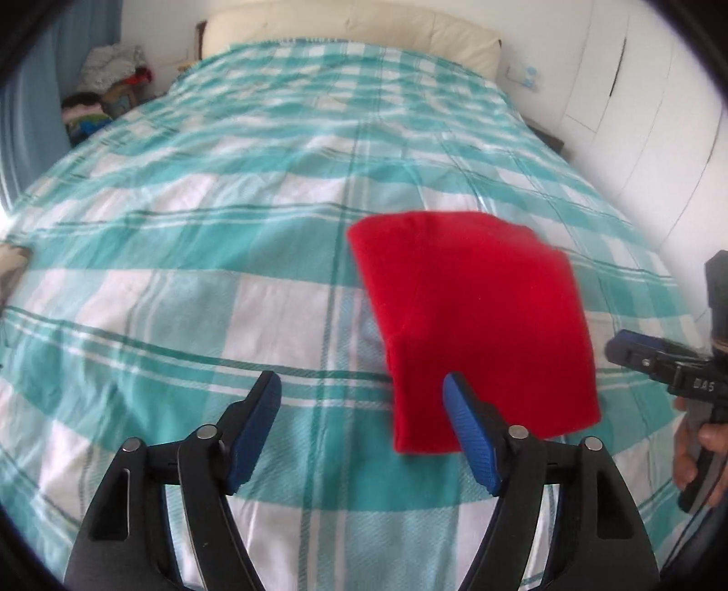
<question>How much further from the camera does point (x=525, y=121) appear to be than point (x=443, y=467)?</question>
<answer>990 millimeters.</answer>
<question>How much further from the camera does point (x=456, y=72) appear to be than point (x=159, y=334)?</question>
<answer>769 millimeters.</answer>
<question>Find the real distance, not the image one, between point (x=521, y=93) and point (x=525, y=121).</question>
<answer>322 millimeters.</answer>
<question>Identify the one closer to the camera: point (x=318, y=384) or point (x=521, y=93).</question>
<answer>Point (x=318, y=384).</answer>
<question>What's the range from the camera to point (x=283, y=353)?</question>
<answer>201 millimeters.</answer>
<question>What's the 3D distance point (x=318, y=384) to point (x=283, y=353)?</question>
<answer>36 millimeters.</answer>
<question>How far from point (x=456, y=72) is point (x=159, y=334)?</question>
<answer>1510 millimeters.</answer>
